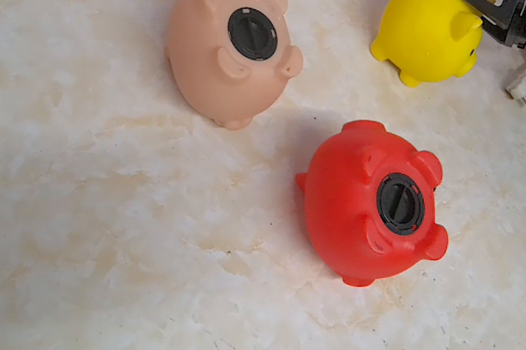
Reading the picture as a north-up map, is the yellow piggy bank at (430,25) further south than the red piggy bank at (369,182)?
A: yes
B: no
B
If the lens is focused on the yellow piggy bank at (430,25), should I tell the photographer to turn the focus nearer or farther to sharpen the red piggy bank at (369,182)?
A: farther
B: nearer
B
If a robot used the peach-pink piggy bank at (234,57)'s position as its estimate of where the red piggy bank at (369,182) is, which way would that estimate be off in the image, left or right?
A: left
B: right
A
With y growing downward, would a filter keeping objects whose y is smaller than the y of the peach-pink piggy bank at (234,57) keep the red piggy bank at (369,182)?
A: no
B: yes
A
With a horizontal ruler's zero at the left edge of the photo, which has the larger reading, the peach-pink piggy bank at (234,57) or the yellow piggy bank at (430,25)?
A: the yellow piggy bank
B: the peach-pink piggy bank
A
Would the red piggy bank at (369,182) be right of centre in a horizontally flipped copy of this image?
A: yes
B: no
B
